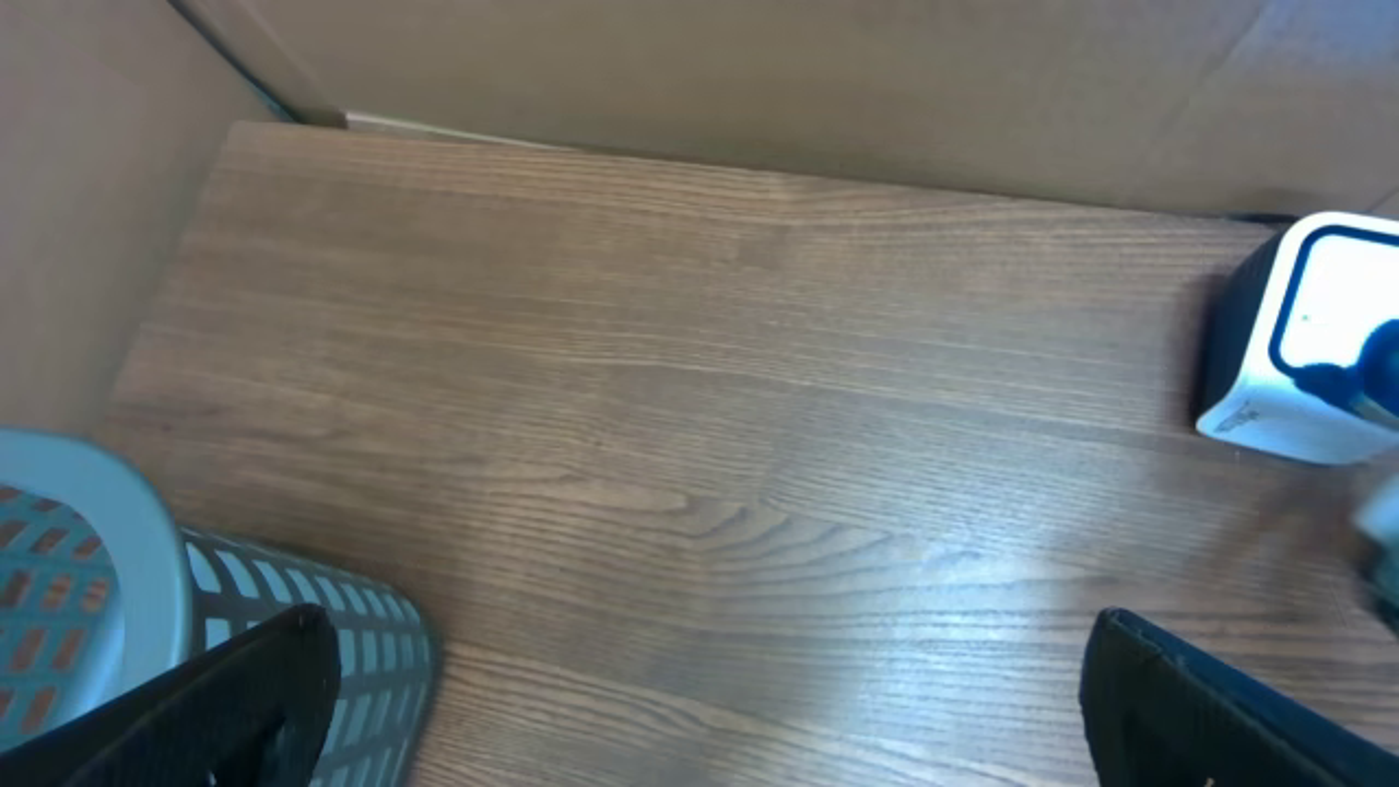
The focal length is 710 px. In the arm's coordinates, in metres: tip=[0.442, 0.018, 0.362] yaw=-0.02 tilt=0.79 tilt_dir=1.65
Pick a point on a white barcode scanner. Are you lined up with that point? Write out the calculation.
White barcode scanner: pixel (1299, 396)
Where the gripper would land if lowered vertically: (755, 639)
Gap right in the picture ≈ 0.302 m
Gap up in the picture ≈ 0.129 m
Picture right, in the arm's axes = (cos(yaw), sin(yaw)) = (cos(-0.02), sin(-0.02)) = (1.000, -0.020)
Picture up, in the arm's axes = (-sin(yaw), cos(yaw)) = (0.020, 1.000)
Move = gap right × picture right + gap up × picture up = 0.302 × (1.000, -0.020) + 0.129 × (0.020, 1.000) = (0.305, 0.123) m
New position = tip + move = (0.442, 0.018) + (0.305, 0.123) = (0.747, 0.141) m
Length of the move = √(0.305² + 0.123²) = 0.329 m
Lined up (within 0.02 m)? 0.329 ≥ 0.02, so no
